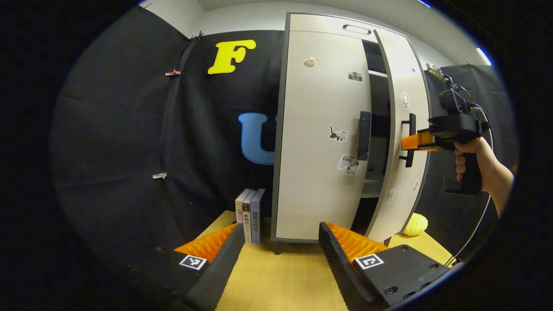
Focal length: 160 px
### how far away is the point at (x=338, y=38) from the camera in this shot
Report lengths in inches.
I'd say 13.7 inches.

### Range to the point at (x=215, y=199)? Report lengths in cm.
91.9 centimetres or so.

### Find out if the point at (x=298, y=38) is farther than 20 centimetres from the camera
yes

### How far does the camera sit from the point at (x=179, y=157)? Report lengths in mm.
Its depth is about 849 millimetres.

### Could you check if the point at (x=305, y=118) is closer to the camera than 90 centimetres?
yes

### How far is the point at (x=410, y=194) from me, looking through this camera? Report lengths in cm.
Around 37.7 centimetres.

